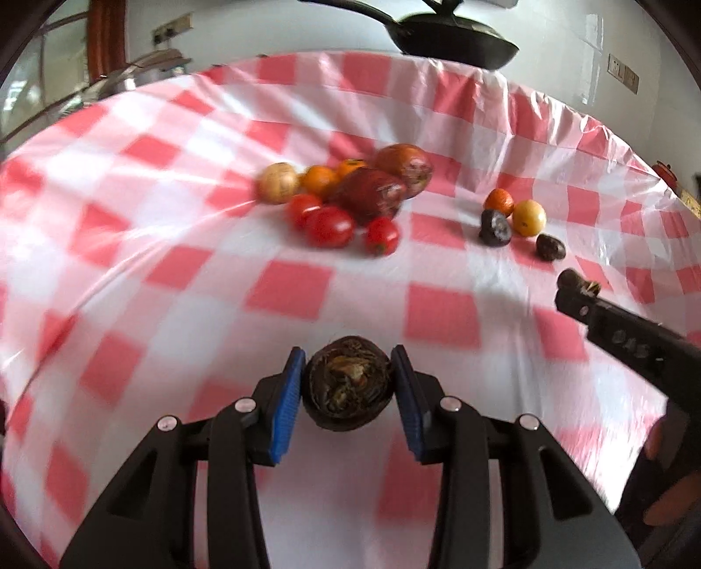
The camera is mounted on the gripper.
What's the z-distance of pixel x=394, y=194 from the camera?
~0.225 meters

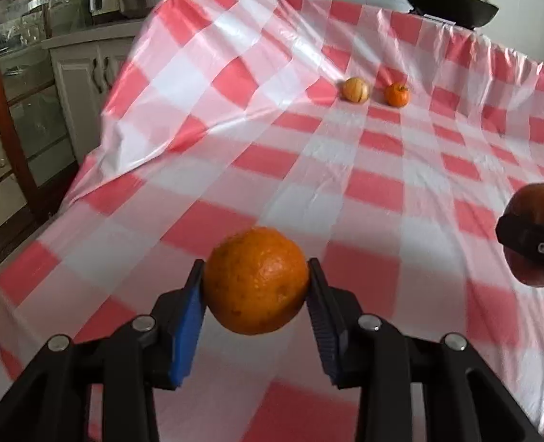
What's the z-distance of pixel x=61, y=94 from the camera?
~0.929 meters

